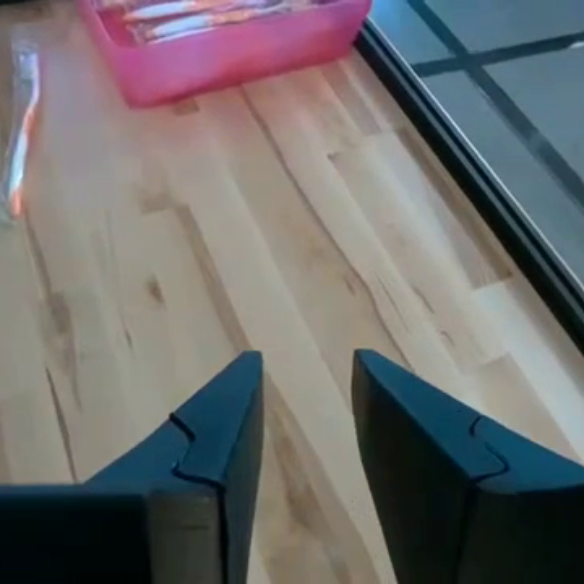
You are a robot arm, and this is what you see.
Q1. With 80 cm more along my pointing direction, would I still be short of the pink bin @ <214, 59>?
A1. no

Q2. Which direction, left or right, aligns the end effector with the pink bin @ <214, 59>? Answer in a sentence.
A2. To bring the tool in line with the pink bin @ <214, 59>, nudge it left.

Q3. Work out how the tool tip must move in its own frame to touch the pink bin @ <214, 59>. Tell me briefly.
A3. You'd move 5.8 cm left, 8.0 cm up and 40.3 cm forward.

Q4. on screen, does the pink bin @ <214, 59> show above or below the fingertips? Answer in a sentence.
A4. The pink bin @ <214, 59> appears above the fingertips in the image.

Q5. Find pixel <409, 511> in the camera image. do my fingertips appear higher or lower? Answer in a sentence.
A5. The fingertips are higher in the camera image.

